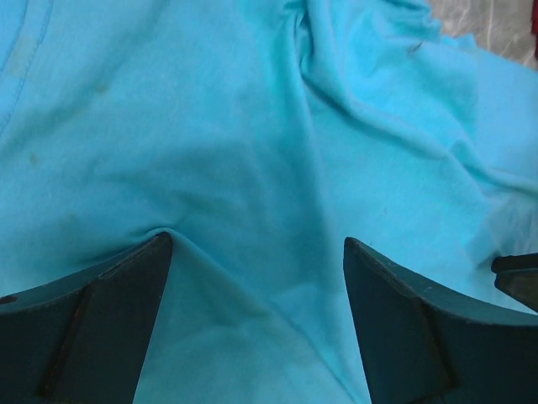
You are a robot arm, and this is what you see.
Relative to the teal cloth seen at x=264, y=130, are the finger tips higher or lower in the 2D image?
lower

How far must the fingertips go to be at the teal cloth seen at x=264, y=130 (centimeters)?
6.1 centimetres

